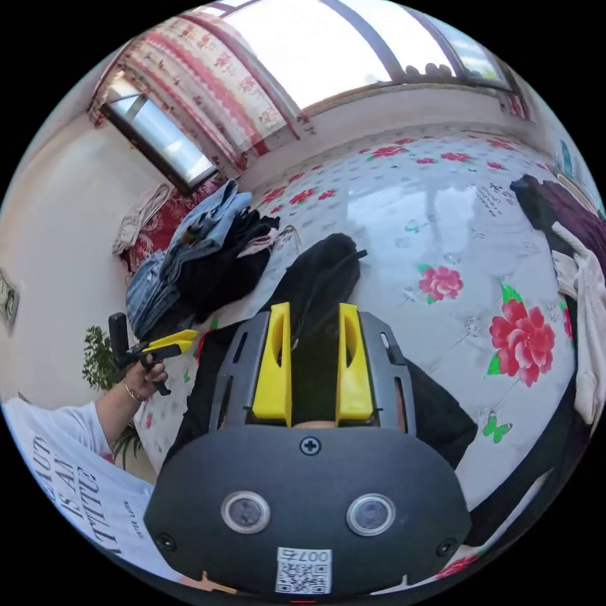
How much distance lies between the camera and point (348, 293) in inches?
13.22

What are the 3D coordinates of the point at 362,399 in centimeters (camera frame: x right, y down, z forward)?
(2.3, 3.6, 6.2)

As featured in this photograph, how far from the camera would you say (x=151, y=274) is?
55.5cm

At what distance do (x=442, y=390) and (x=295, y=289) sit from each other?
325 mm

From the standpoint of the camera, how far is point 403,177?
478 millimetres

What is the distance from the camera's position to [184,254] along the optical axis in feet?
1.266

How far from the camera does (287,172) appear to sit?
46.99 inches

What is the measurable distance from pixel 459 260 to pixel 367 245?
0.213 metres

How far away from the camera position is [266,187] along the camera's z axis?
4.172 ft

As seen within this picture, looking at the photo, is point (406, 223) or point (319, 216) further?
point (319, 216)

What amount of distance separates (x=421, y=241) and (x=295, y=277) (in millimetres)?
298

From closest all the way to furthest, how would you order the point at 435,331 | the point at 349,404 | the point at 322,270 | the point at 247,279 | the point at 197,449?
1. the point at 197,449
2. the point at 349,404
3. the point at 435,331
4. the point at 322,270
5. the point at 247,279

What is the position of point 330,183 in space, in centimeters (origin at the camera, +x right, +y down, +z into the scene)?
(12.6, -60.2, 72.1)

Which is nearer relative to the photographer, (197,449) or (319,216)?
(197,449)

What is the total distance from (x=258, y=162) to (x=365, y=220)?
1314 millimetres

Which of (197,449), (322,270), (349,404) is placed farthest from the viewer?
(322,270)

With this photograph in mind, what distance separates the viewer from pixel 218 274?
46.5 cm

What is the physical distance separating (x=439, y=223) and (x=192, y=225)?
0.580m

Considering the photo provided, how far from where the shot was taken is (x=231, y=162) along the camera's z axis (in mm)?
1105

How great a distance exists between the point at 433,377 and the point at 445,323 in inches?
3.46

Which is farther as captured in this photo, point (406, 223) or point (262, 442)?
point (406, 223)

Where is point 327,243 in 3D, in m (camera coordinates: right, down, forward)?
(0.051, -0.145, 0.374)

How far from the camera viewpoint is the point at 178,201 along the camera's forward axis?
42.62 inches
